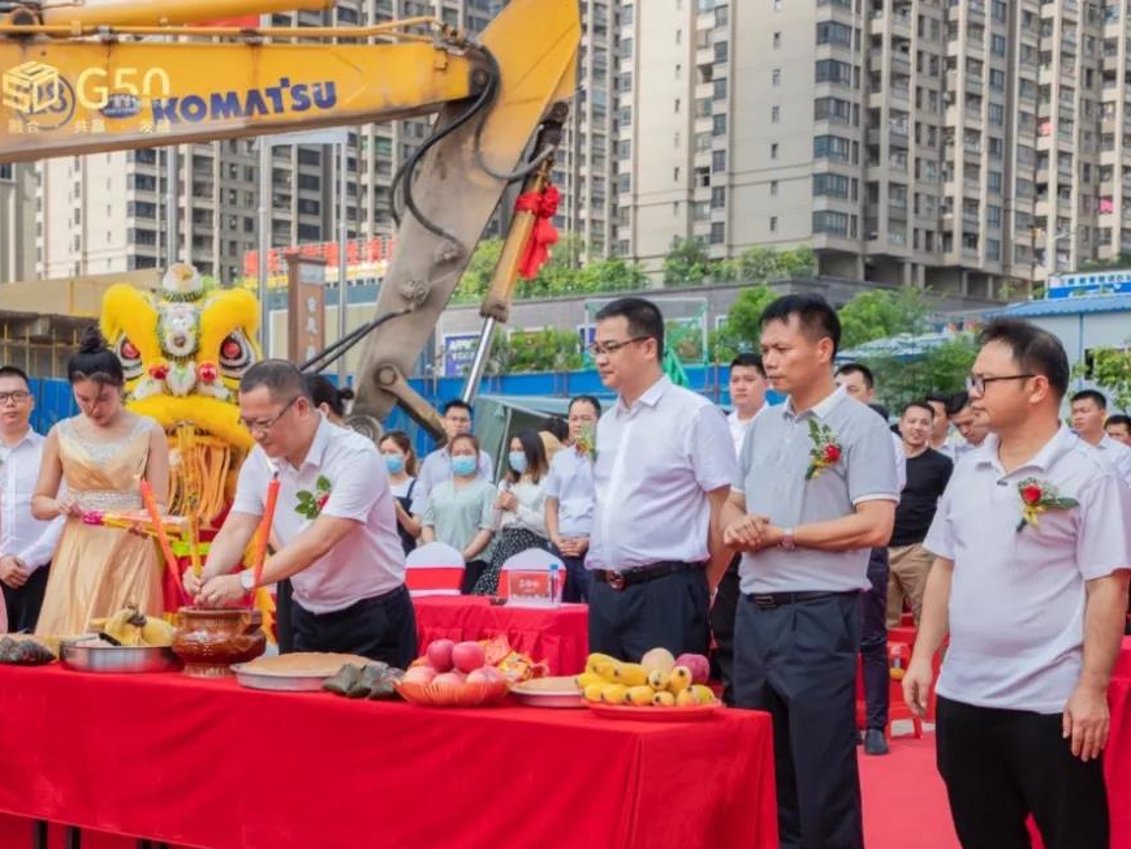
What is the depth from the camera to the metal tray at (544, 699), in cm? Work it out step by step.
Edge pixels: (514, 697), (584, 700)
Physical size across the view ≈ 15.0 cm
Size in the image = √((584 − 514)² + (700 − 697)²) = 70 px
Focal length ≈ 1720 px
Distance = focal length × physical size ÷ size in the image = 1720 × 15.0 ÷ 70 = 368.6 cm
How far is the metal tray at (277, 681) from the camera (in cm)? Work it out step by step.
Edge pixels: (234, 678), (325, 682)
Physical size across the view ≈ 20.7 cm
Size in the image = √((325 − 234)² + (682 − 678)²) = 91 px
Distance = focal length × physical size ÷ size in the image = 1720 × 20.7 ÷ 91 = 391.3 cm
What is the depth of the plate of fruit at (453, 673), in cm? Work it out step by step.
Edge pixels: (398, 680), (510, 684)
Physical size across the view ≈ 23.7 cm
Size in the image = √((510 − 398)² + (684 − 680)²) = 112 px
Distance = focal length × physical size ÷ size in the image = 1720 × 23.7 ÷ 112 = 364.0 cm
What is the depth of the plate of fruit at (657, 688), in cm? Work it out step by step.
Edge pixels: (576, 685), (711, 686)
Physical size across the view ≈ 27.0 cm
Size in the image = √((711 − 576)² + (686 − 685)²) = 135 px
Distance = focal length × physical size ÷ size in the image = 1720 × 27.0 ÷ 135 = 344.0 cm
